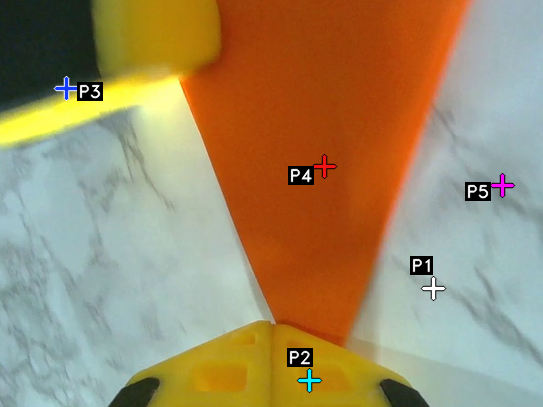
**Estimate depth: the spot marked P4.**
0.082 metres.

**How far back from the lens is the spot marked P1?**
0.073 metres.

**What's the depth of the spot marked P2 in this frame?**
0.072 metres.

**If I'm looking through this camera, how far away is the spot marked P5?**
0.065 metres.

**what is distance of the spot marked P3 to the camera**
0.063 metres.

